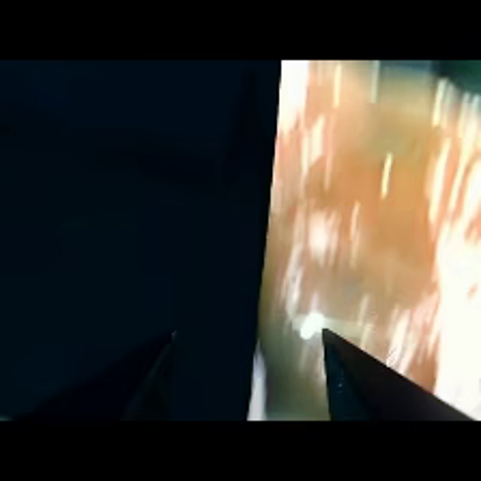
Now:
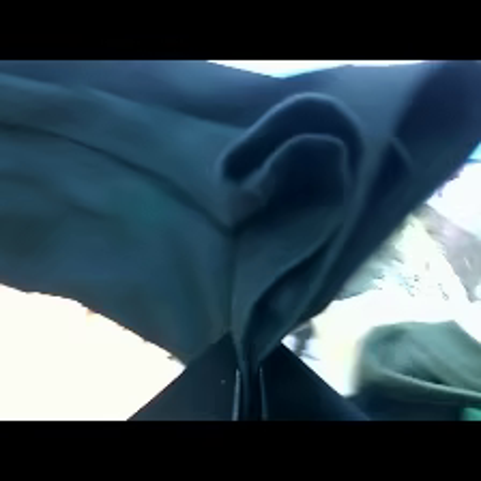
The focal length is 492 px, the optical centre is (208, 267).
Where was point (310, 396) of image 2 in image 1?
on the gripper
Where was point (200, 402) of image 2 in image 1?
on the gripper
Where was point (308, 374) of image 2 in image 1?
on the gripper
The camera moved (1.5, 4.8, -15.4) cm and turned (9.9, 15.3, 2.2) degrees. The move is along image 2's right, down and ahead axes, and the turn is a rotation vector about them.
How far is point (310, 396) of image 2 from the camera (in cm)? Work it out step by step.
In image 1: it moves with the camera, so can't triangulate
Depth by eye ≈ 11.4 cm
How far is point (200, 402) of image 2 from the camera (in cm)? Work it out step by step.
In image 1: it moves with the camera, so can't triangulate
Depth by eye ≈ 11.0 cm
